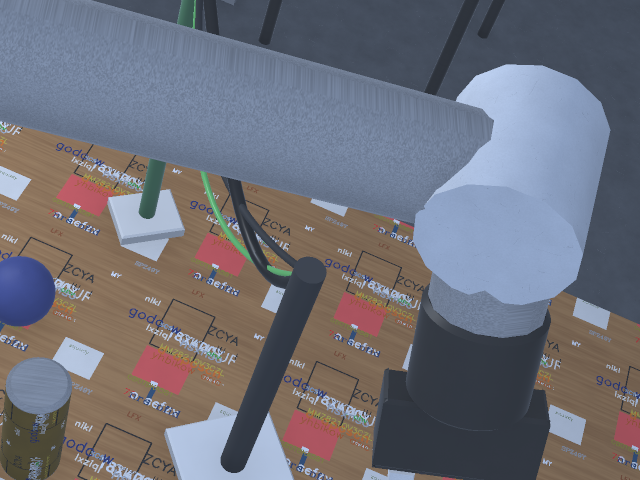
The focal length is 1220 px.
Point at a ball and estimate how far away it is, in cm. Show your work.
Pixel: (24, 291)
Edges: (27, 325), (28, 257)
Span in pixels = sqrt((28 - 27)^2 + (325 - 257)^2) = 68 px
Physical span ≈ 6.4 cm
Distance from the camera = focal length * physical span / span in pixels = 1220 * 6.4 / 68 = 114.8 cm
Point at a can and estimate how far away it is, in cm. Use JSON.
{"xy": [34, 418], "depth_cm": 98.6}
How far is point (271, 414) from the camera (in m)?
1.183
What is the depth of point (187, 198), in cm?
131.8
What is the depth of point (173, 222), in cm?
127.5
